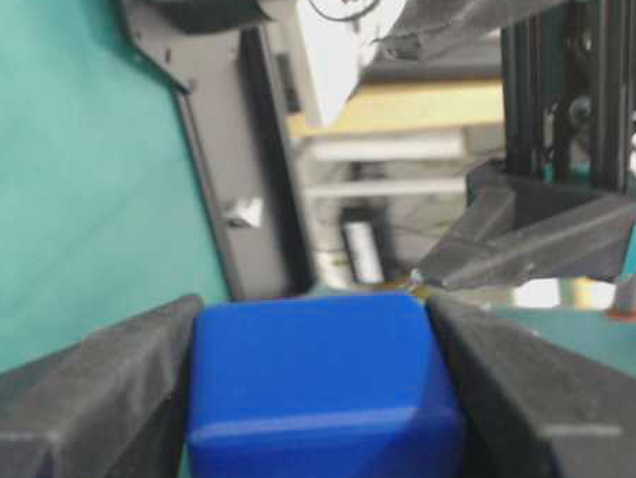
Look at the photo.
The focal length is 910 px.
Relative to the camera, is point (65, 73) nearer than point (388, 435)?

no

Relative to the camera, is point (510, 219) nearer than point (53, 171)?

yes

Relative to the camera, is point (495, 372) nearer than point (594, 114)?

yes

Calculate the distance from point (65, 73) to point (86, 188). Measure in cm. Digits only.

7.3

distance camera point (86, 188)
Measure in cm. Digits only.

58.8

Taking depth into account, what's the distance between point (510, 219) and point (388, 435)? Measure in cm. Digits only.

19.3

